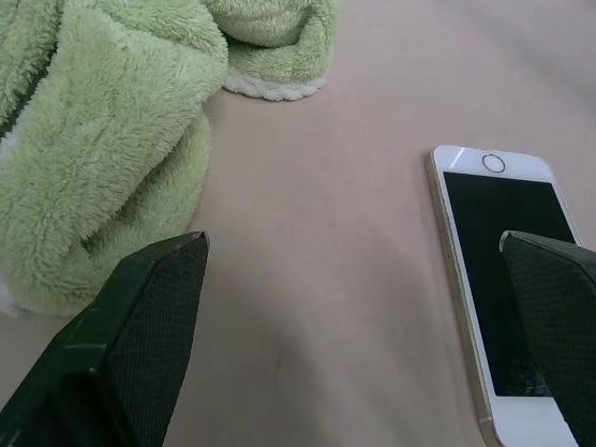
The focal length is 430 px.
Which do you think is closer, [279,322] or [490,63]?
[279,322]

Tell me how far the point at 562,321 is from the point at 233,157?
0.13 metres

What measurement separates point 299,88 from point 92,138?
0.11 meters

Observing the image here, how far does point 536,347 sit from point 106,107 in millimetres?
108

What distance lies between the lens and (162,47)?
0.356ft

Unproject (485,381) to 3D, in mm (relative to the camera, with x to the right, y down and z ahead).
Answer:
(59, 50, 129)

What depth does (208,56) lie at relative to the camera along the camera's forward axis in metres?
0.12

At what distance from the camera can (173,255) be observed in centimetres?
8.2

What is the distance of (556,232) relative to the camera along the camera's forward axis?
167mm

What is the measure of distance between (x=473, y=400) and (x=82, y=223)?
122 mm

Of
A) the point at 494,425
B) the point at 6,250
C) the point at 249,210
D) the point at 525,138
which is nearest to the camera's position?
the point at 6,250

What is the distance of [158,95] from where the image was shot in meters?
0.10

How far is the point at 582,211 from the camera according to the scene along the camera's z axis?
180 mm

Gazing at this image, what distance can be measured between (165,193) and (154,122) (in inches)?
1.35

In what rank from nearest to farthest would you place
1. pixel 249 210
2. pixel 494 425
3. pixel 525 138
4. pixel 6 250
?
pixel 6 250
pixel 494 425
pixel 249 210
pixel 525 138

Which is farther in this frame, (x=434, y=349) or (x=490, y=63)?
(x=490, y=63)

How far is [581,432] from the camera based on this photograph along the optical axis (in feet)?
0.23

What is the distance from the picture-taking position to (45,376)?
0.06 metres

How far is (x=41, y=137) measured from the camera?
0.318 feet

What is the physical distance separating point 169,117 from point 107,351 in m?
0.07

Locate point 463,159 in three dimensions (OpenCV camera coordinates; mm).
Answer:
(73, -28, 183)

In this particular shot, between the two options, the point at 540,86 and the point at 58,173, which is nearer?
the point at 58,173

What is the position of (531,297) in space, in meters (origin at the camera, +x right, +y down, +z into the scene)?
(0.049, 0.016, 0.086)
